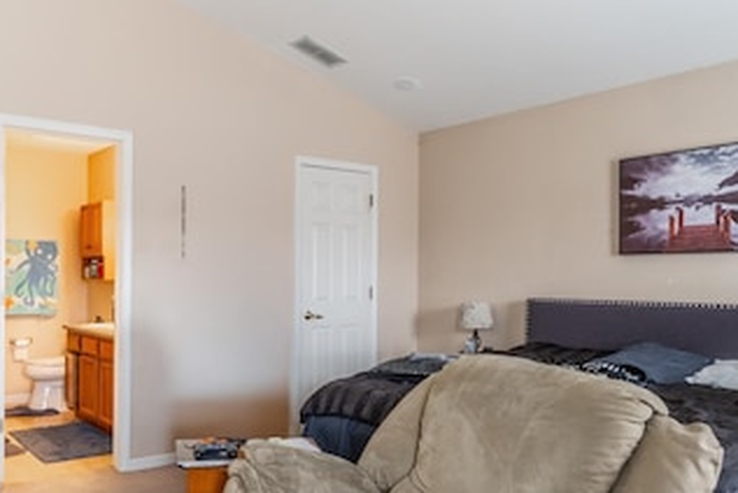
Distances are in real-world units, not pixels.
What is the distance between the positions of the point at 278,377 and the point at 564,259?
7.31 ft

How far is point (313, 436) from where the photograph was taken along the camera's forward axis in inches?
132

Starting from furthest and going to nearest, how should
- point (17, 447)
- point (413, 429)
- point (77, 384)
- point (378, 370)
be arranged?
point (77, 384), point (17, 447), point (378, 370), point (413, 429)

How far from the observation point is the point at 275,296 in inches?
198

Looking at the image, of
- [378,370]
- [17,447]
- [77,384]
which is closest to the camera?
[378,370]

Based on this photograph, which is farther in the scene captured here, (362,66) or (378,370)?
(362,66)

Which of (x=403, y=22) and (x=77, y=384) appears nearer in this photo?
(x=403, y=22)

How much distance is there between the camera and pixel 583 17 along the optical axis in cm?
414

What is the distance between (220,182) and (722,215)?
3136 millimetres

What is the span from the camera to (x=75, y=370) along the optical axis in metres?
5.57

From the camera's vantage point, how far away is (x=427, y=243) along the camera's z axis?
6.04m

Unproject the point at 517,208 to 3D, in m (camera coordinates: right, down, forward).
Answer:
(1.08, -0.27, 5.43)

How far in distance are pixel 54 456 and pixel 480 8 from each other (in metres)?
3.96

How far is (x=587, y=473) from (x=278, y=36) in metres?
3.77

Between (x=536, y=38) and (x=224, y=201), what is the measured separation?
2.24m

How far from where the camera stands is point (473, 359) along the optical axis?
2.47 meters

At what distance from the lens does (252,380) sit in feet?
16.0

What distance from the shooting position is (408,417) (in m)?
2.50

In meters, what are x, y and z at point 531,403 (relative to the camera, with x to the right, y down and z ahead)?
(0.47, 0.47, 2.11)

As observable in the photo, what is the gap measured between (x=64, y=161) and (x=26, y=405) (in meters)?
2.37

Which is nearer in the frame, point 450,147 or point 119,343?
point 119,343

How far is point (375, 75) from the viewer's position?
5163 mm

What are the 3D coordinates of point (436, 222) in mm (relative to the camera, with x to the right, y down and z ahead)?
(531, -190, 5967)
